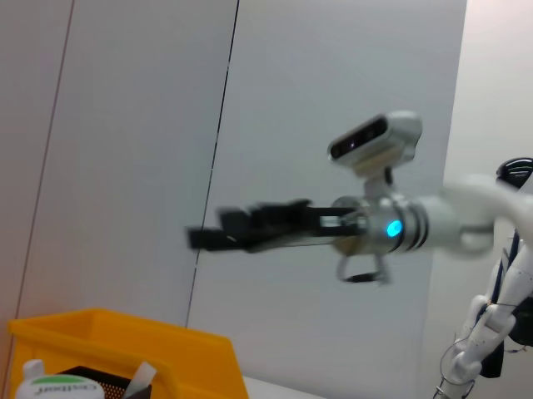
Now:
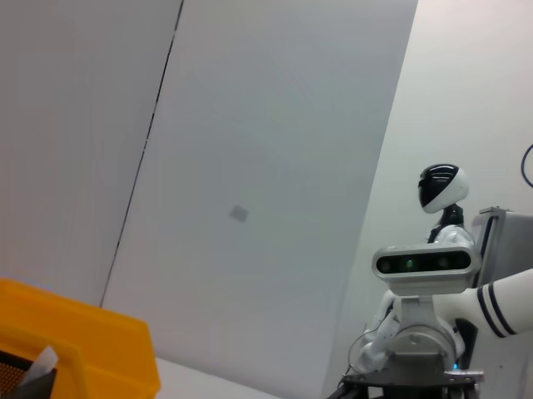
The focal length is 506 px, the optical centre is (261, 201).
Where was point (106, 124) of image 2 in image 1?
[174, 155]
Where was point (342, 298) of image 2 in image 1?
[422, 304]
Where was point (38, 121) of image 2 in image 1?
[115, 160]
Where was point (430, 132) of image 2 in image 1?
[500, 126]
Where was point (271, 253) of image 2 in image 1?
[344, 265]
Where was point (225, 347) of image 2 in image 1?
[307, 362]
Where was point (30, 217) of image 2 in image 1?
[115, 248]
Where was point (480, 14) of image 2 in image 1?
out of view
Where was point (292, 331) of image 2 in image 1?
[374, 341]
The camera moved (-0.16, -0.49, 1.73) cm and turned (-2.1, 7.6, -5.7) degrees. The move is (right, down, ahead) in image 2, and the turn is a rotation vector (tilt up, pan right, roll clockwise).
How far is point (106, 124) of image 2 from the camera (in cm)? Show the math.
In image 1: (174, 155)
Lens distortion: small
With the camera's turn undone = (174, 155) rotated by (2.1, -7.6, 5.7) degrees = (109, 122)
Shift in x = 109 - 106 = 3 px, too small to triangulate
Depth by eye ≈ 78.5 cm
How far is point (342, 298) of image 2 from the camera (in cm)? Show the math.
In image 1: (422, 304)
Lens distortion: small
With the camera's turn undone = (422, 304) rotated by (2.1, -7.6, 5.7) degrees = (340, 294)
Shift in y = 294 - 298 = -4 px, too small to triangulate
Depth by eye ≈ 84.0 cm
